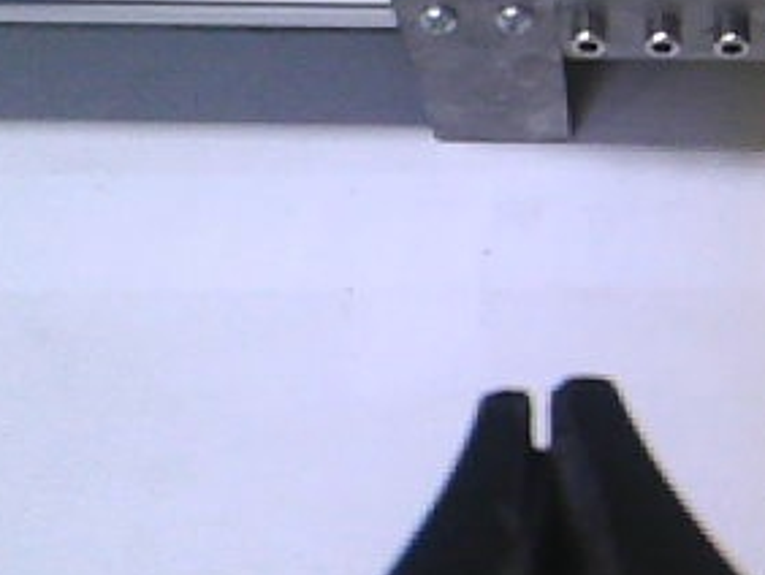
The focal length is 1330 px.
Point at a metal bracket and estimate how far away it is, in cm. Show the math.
Position in the image: (481, 42)
Endpoints: (414, 63), (564, 60)
Size in pixels = √((564 - 414)² + (63 - 60)²) = 150 px
Actual size ≈ 3.3 cm
Distance = focal length × actual size / size in pixels = 1330 × 3.3 / 150 = 29.3 cm
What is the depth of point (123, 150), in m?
0.332
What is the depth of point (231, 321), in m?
0.310
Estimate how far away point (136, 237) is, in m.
0.321
